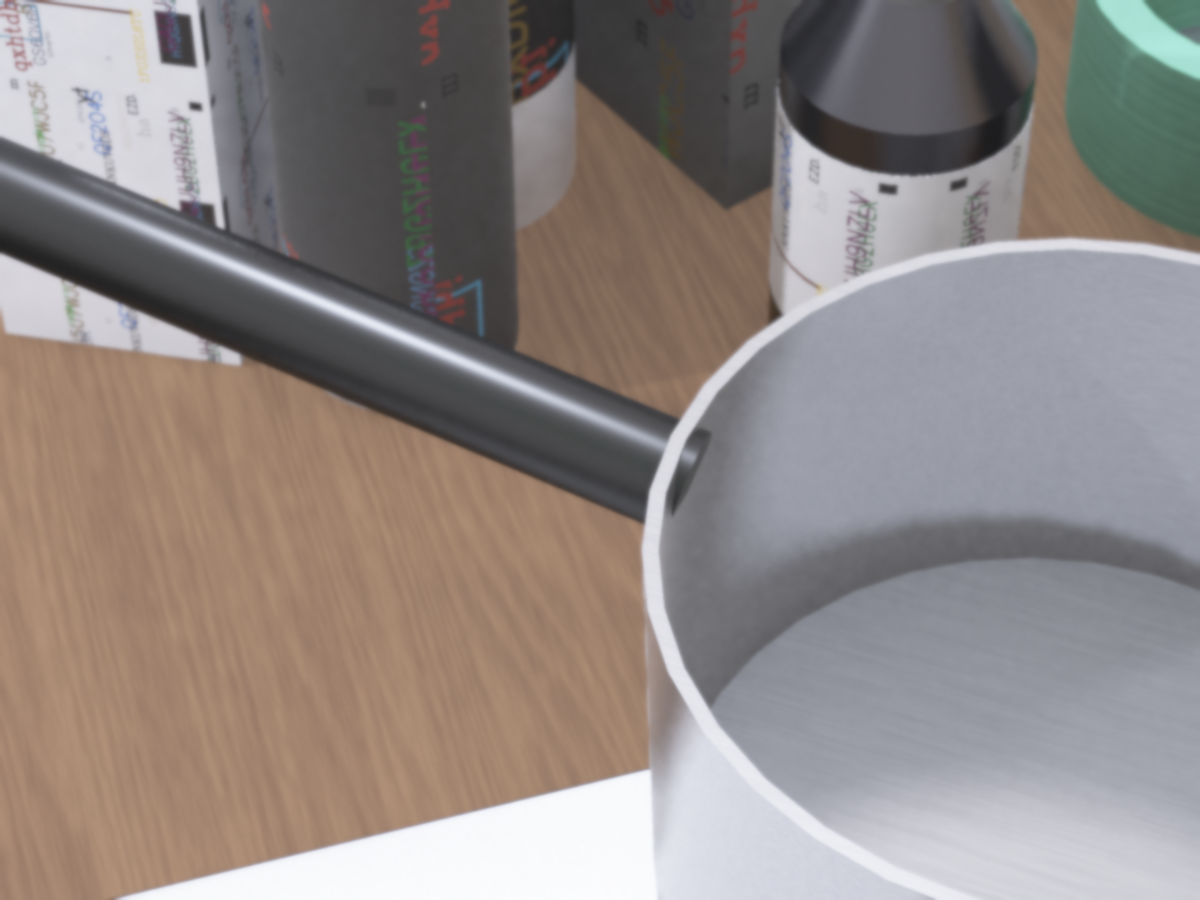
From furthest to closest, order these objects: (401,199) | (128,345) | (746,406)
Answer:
(128,345)
(401,199)
(746,406)

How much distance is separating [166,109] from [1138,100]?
23.3 cm

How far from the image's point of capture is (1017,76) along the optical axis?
2.341 feet

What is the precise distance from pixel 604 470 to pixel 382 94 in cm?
10.9

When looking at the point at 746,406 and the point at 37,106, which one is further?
the point at 37,106

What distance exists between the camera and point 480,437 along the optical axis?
0.64m

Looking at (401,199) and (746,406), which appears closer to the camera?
(746,406)

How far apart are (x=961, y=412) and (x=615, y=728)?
99mm

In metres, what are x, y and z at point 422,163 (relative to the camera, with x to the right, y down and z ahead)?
(-0.038, -0.061, 0.707)

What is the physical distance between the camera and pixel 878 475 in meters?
0.70

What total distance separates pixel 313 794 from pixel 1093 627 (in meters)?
0.17

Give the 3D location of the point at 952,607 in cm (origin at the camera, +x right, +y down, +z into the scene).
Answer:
(7.7, 3.4, 72.1)

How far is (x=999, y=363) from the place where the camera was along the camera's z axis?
68.7 centimetres

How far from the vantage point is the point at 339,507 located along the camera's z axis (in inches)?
29.42

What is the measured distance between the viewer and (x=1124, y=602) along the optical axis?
72.1cm

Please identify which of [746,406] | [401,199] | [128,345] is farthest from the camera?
[128,345]

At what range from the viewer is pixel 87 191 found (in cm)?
64.6

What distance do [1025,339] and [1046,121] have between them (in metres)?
0.17

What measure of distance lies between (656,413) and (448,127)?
101mm

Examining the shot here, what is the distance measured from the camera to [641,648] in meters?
0.72

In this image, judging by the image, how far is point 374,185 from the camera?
71.0 centimetres

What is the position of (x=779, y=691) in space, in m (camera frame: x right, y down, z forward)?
(0.038, 0.051, 0.705)
